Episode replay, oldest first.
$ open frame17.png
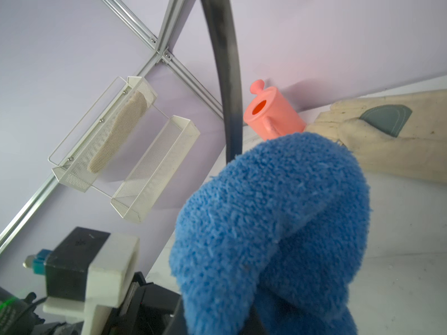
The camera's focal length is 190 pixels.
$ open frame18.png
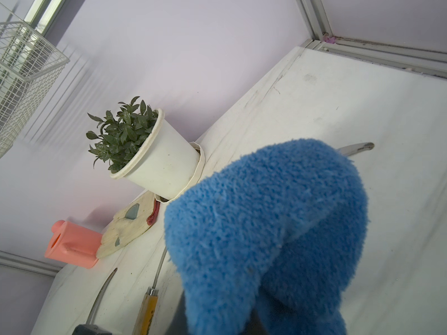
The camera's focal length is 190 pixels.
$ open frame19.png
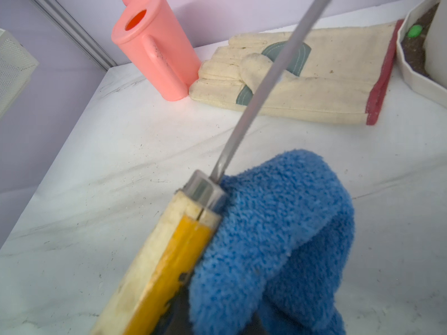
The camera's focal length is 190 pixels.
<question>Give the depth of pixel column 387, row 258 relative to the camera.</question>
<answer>0.150 m</answer>
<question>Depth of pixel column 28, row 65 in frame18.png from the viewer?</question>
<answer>0.348 m</answer>
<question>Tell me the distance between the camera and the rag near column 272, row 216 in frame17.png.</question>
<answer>0.064 m</answer>
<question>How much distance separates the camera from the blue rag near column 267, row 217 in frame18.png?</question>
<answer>0.063 m</answer>
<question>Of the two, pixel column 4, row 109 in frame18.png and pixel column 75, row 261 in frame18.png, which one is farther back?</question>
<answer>Pixel column 75, row 261 in frame18.png</answer>
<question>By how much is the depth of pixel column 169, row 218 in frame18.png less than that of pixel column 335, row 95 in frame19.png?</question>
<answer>0.131 m</answer>
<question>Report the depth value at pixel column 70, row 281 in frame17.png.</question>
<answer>0.103 m</answer>
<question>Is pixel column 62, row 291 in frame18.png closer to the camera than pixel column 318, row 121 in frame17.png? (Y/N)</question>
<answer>N</answer>
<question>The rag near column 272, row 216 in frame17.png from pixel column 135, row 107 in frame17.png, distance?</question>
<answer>0.549 m</answer>
